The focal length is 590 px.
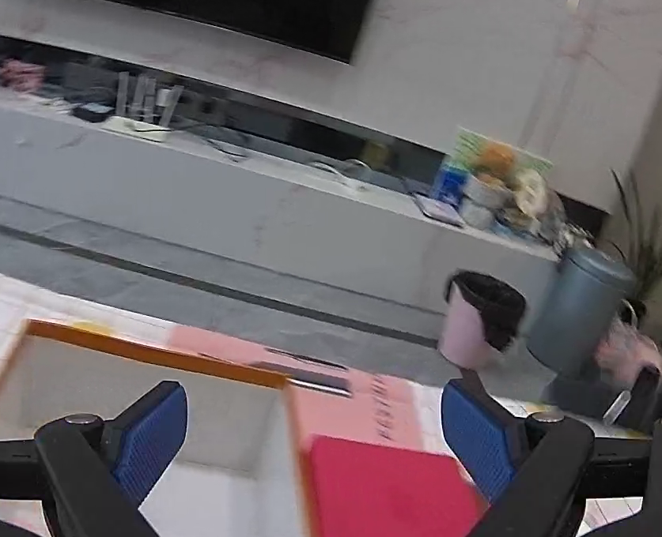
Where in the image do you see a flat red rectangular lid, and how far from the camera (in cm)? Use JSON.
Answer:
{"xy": [390, 493], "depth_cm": 36.3}

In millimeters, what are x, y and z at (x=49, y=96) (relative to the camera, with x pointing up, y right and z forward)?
(574, -943, 1765)

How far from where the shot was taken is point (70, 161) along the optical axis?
165.8cm

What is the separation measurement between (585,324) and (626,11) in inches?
44.92

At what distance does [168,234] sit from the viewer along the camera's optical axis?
69.93 inches

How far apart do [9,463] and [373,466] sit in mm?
327

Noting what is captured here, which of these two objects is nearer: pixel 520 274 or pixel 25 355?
pixel 25 355

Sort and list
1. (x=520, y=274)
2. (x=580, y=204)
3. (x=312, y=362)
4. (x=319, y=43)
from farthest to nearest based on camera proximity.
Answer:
(x=580, y=204) > (x=520, y=274) > (x=319, y=43) > (x=312, y=362)

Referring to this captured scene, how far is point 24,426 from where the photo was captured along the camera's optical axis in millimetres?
431

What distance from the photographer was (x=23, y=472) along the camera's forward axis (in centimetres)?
8.3

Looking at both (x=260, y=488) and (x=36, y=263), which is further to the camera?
(x=36, y=263)

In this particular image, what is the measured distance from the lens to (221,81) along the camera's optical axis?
184.8cm

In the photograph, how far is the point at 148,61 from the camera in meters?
1.799

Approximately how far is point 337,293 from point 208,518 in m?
1.439

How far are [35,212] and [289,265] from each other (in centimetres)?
82.3

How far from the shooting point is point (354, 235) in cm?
182.7

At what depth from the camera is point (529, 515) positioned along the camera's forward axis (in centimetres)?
6.9

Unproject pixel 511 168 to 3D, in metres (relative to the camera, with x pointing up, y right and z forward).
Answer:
(0.344, 0.629, 1.973)
